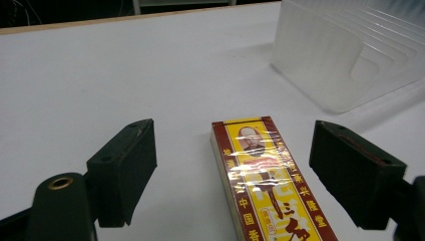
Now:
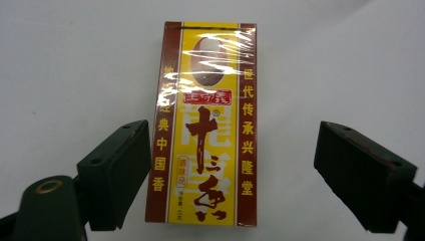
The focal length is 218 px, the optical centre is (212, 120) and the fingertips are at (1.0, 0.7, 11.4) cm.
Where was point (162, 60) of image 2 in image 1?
[220, 146]
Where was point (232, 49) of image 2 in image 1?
[262, 132]
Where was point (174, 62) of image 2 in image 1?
[229, 145]
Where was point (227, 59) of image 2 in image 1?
[262, 138]
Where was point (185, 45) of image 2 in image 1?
[232, 134]
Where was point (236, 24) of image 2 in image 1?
[258, 118]
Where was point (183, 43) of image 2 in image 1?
[230, 133]
